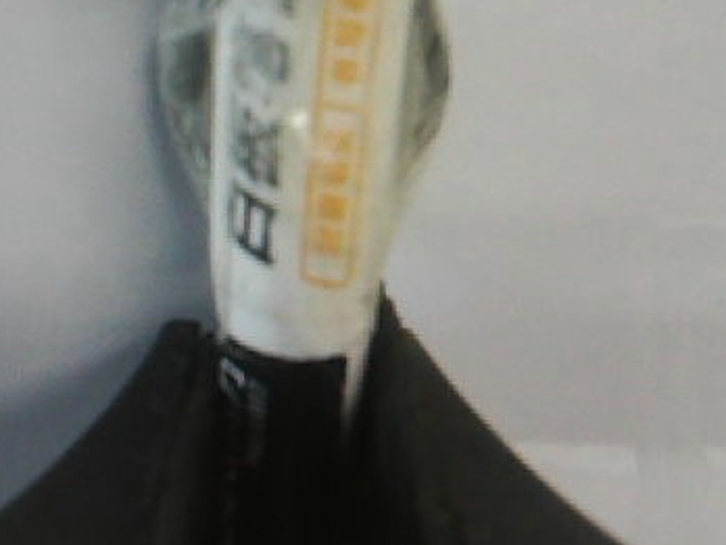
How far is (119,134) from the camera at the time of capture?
0.376 feet

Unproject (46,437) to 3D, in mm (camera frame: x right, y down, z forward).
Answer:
(-41, 21, 135)

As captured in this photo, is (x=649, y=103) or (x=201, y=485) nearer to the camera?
(x=201, y=485)

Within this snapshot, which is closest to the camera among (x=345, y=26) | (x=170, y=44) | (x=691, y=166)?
(x=345, y=26)

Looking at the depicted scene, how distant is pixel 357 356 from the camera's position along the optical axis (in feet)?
0.339

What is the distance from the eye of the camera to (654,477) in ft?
0.487

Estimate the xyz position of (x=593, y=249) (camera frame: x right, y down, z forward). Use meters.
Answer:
(0.028, -0.003, 0.129)

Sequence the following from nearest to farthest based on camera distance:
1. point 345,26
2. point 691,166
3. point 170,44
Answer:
point 345,26 → point 170,44 → point 691,166

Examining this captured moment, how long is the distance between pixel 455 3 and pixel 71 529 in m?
0.068

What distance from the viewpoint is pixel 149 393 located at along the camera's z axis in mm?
103

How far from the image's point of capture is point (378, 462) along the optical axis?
0.337ft

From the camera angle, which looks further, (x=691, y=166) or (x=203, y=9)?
(x=691, y=166)

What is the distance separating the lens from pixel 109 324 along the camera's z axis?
0.418 feet

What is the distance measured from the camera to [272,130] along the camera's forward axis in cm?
8.8

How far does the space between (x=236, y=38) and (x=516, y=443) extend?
7.8 cm

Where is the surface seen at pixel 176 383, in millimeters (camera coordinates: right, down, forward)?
(-19, 11, 105)

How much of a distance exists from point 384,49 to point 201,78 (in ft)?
0.071

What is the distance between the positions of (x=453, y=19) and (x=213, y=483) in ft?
0.184

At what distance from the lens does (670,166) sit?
12.5 cm

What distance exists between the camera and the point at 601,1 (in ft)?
0.372

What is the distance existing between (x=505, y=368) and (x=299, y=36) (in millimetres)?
67

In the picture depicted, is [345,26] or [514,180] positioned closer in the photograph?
[345,26]
